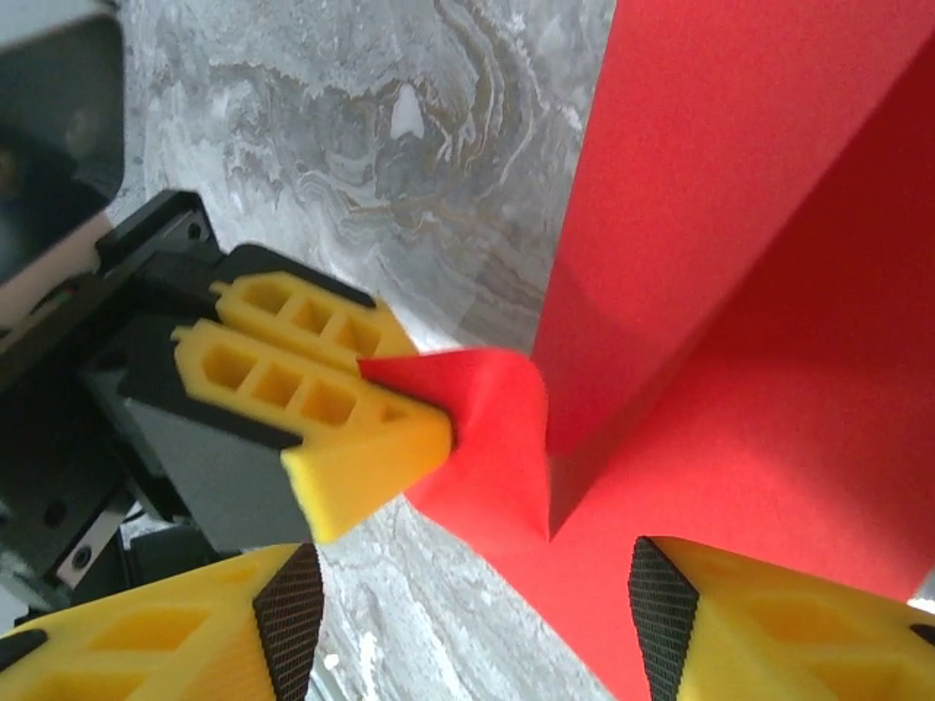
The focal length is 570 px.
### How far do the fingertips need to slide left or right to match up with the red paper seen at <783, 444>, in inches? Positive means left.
-2

